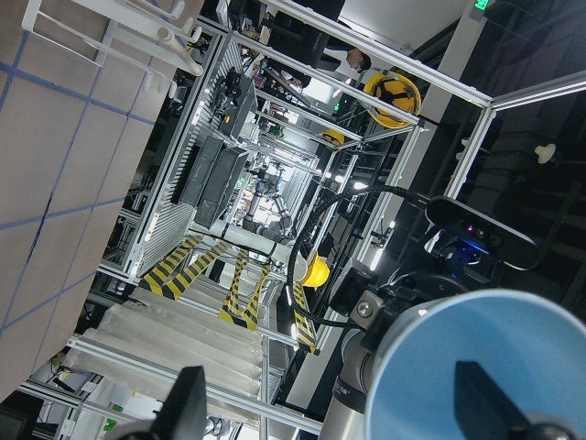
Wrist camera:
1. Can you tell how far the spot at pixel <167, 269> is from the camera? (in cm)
222.2
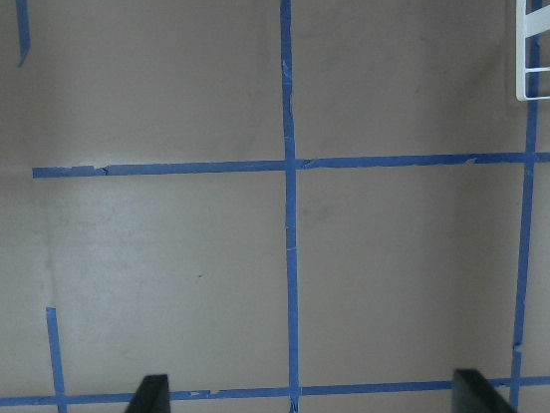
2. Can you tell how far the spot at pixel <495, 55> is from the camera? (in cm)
44.3
